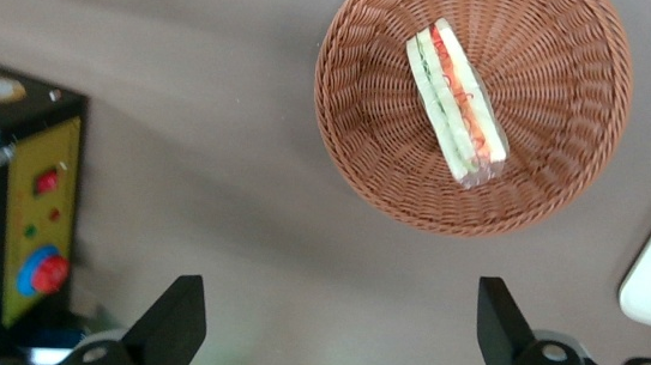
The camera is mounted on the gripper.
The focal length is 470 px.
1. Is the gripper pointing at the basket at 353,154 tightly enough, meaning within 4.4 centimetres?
yes
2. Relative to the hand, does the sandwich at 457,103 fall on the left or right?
right
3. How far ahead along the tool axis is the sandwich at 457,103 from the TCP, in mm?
around 246 millimetres
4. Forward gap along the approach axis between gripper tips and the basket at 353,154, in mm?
around 320 millimetres
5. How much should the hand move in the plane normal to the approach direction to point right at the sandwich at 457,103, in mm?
80 millimetres right and 39 millimetres up
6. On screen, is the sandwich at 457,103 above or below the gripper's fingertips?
above
